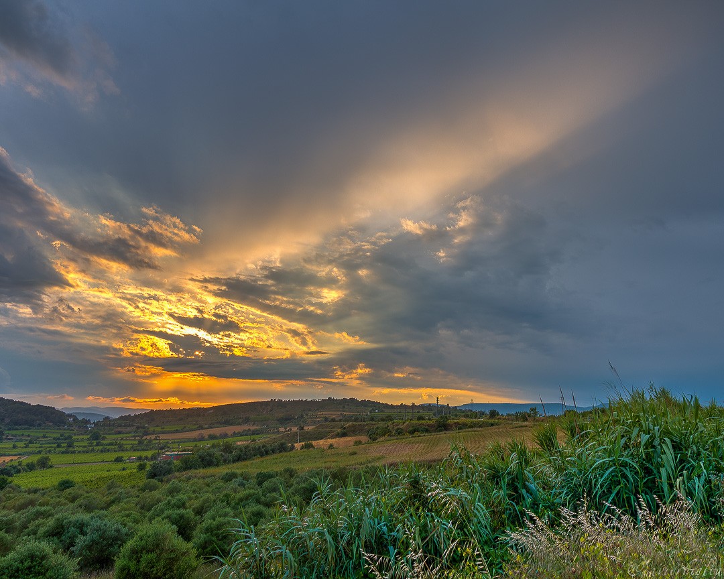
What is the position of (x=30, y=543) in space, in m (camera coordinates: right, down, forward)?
(-8.56, 6.55, 10.13)

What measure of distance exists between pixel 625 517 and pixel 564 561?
4.42ft

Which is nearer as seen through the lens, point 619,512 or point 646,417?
point 619,512

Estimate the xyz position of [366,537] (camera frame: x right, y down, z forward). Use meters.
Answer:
(0.06, 3.66, 5.80)

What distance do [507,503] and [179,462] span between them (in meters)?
87.0

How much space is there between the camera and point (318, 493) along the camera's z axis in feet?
25.4

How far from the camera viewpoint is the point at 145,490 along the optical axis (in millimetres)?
45906

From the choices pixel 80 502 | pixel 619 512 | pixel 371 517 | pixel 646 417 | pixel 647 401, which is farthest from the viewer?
pixel 80 502

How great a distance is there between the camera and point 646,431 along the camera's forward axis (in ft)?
23.8

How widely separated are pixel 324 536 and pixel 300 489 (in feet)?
75.0

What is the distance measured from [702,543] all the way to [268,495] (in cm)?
3041

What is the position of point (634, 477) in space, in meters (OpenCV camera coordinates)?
(4.51, 3.11, 6.49)

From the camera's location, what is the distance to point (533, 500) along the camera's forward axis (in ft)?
21.9

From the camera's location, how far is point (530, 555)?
169 inches

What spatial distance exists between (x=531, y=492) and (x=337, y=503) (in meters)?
3.36

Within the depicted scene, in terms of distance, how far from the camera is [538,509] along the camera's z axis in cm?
655

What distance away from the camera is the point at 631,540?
13.4ft

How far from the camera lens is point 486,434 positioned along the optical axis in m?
52.8

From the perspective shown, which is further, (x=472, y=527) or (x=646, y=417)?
(x=646, y=417)

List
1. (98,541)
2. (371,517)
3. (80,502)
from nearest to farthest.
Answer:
(371,517)
(98,541)
(80,502)

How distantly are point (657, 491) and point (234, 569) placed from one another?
687 cm

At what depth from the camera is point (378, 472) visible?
823cm

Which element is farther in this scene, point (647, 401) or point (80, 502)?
point (80, 502)
